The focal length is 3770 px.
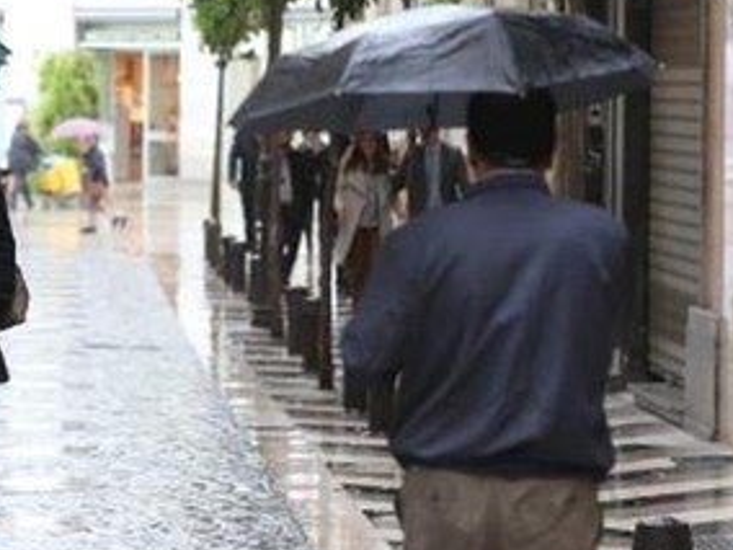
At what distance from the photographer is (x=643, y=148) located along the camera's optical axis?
25223 millimetres

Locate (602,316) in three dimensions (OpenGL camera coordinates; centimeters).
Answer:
(50, -9, -802)

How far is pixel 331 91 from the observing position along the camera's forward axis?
9.28 meters

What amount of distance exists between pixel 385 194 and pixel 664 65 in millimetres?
3676

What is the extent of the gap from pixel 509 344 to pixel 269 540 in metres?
7.89

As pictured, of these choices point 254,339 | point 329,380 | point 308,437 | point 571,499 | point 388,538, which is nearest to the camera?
point 571,499

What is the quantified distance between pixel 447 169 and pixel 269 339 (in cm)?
597

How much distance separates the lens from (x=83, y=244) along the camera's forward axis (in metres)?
51.4

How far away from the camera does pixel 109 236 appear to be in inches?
2133

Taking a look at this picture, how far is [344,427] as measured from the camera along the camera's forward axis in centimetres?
2181

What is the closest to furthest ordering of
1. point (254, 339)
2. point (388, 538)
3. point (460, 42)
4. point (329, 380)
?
point (460, 42) → point (388, 538) → point (329, 380) → point (254, 339)

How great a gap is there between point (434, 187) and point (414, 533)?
15353 millimetres

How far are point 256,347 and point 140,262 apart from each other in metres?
16.3

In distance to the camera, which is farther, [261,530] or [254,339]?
[254,339]

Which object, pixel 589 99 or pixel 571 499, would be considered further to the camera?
pixel 589 99

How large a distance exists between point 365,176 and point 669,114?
3.93 metres

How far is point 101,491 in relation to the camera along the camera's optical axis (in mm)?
17775

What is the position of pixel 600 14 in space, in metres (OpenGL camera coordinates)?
(1.63, 1.82, -26.42)

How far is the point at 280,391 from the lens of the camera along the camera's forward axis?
24626 mm

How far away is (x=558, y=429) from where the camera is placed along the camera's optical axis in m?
7.91

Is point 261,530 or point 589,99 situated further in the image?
point 261,530

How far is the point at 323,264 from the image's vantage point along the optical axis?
26.3m

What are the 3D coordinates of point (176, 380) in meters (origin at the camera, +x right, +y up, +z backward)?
(-1.29, -0.72, -25.55)
